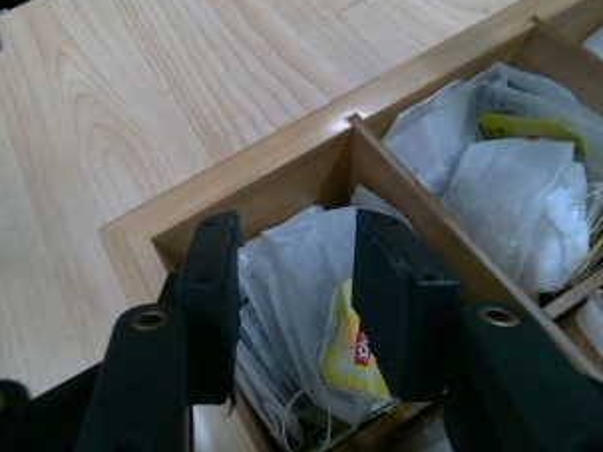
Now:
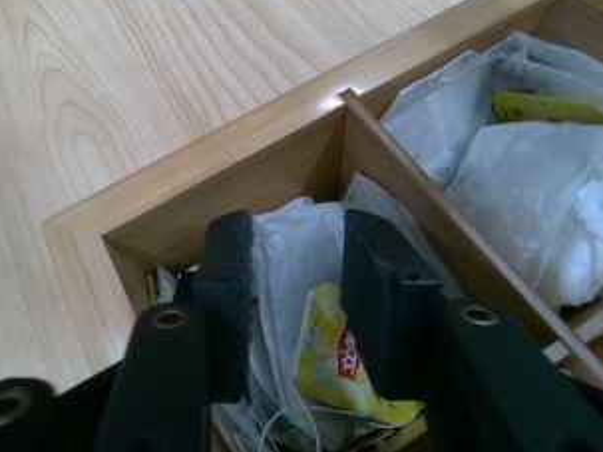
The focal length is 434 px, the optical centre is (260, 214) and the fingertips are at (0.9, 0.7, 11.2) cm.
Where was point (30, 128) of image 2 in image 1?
[65, 149]
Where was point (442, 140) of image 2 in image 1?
[437, 155]
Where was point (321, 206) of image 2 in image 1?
[332, 211]
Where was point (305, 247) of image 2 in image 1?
[319, 249]
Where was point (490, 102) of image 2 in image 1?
[478, 122]
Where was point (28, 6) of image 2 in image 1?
[59, 38]
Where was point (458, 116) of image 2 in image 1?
[450, 134]
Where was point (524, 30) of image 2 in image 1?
[504, 61]
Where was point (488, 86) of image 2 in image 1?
[475, 109]
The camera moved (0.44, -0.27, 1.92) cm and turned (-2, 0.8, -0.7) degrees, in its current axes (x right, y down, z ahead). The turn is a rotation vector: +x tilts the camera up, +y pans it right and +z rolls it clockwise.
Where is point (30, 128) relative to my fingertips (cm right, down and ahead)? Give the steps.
Same point in image 1: (65, 149)
Lens distortion: small
With the camera's turn undone = (65, 149) rotated by (2, -0.8, 0.7) degrees = (57, 131)
Shift in x = 57 - 30 = 27 px
Pixels from centre = 57 - 260 = -203 px
Depth = (focal length * move right - pixels from centre * move ahead) / shift = (434 * 0.44 - (-203) * 1.92) / 27 = (190.96 - (-389.76)) / 27 = 580.72 / 27 = 21.5 cm
Right of the camera = (x - centre x) * depth / focal length = (30 - 260) * 21.5 / 434 = -11.4 cm
Down from the camera = (y - centre y) * depth / focal length = (128 - 214) * 21.5 / 434 = -4.3 cm
From the fingertips = (right, down, depth) - fingertips = (-11.4, -4.3, 21.5) - (0.9, 0.7, 11.2) = (-12.3, -5.0, 10.3) cm
If I closed now, would that point be between the fingertips? no
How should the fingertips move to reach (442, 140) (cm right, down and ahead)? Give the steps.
Same point in image 1: (437, 155)
Lens distortion: small, but the point shifts too little to triangulate reliably
Estimated depth ~ 12.8 cm
Right of the camera = (x - centre x) * depth / focal length = (442 - 260) * 12.8 / 434 = 5.4 cm
Down from the camera = (y - centre y) * depth / focal length = (140 - 214) * 12.8 / 434 = -2.2 cm
From the fingertips = (right, down, depth) - fingertips = (5.4, -2.2, 12.8) - (0.9, 0.7, 11.2) = (4.5, -2.9, 1.6) cm
If I closed now, would that point be between the fingertips? no
